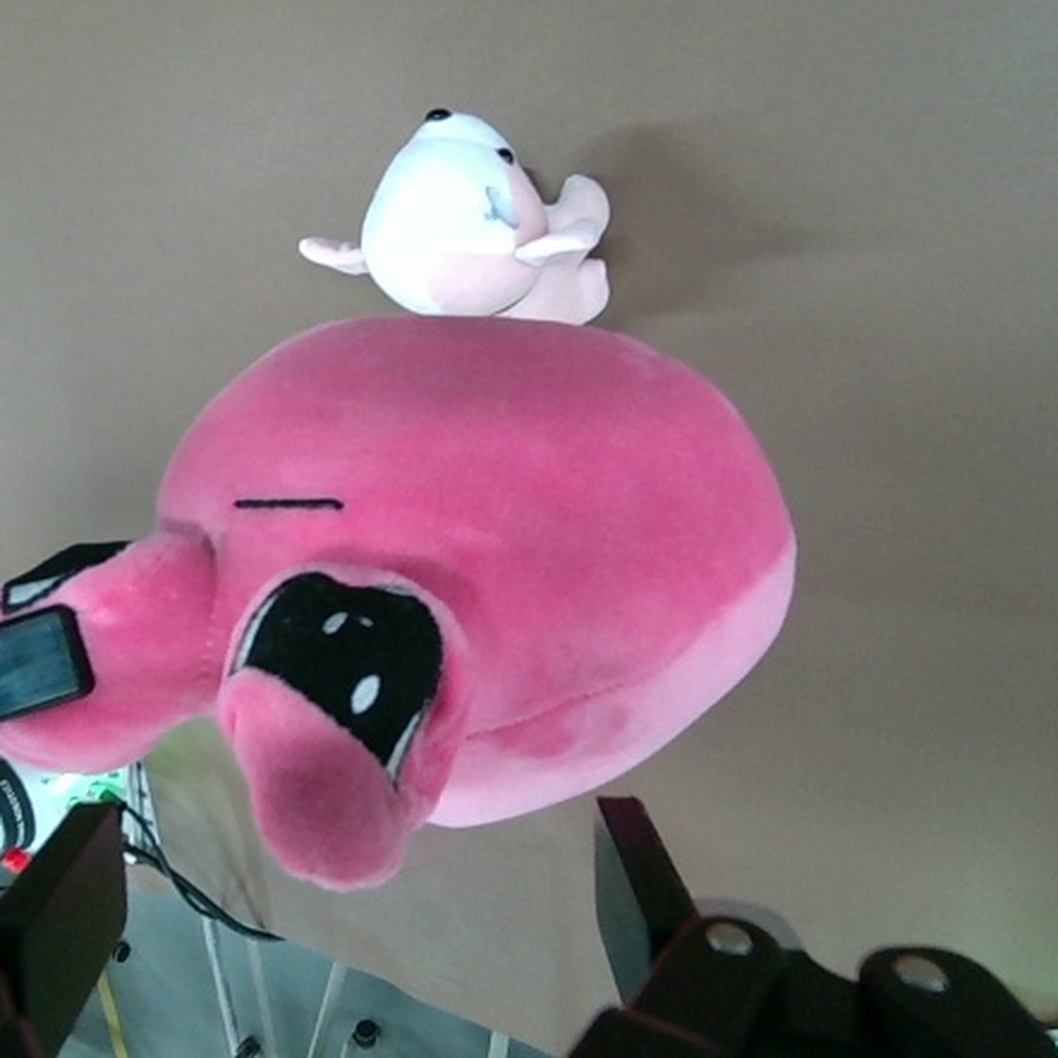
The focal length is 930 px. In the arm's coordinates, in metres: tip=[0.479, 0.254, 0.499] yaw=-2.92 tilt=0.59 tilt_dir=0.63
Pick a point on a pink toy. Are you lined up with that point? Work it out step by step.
Pink toy: at (458, 561)
Where the gripper would land: (425, 755)
Offset right in the picture ~ -0.014 m, after correcting for the viewing angle (in raw pixels, the point is right of the landing spot)
Offset up in the picture ~ 0.023 m
Picture right, in the arm's axes = (cos(yaw), sin(yaw)) = (cos(-2.92), sin(-2.92)) = (-0.976, -0.220)
Picture up, in the arm's axes = (-sin(yaw), cos(yaw)) = (0.220, -0.976)
Move = offset right * picture right + offset up * picture up = -0.014 * (-0.976, -0.220) + 0.023 * (0.220, -0.976) = (0.019, -0.019) m
Goal = tip + move = (0.479, 0.254) + (0.019, -0.019) = (0.498, 0.235) m
Length of the move = sqrt(0.019**2 + (-0.019)**2) = 0.027 m
Lined up (within 0.02 m)? 0.027 >= 0.02, so no
